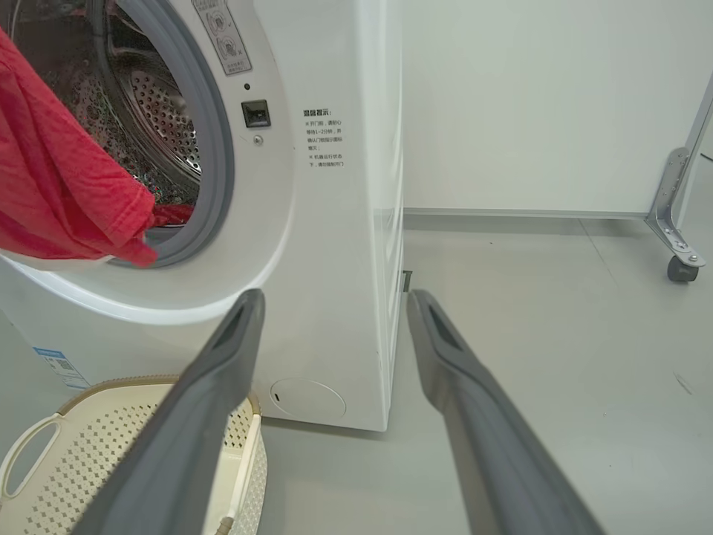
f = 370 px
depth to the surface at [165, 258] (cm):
40.1
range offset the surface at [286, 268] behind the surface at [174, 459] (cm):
30.7
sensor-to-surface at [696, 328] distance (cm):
68.4
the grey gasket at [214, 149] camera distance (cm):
31.8
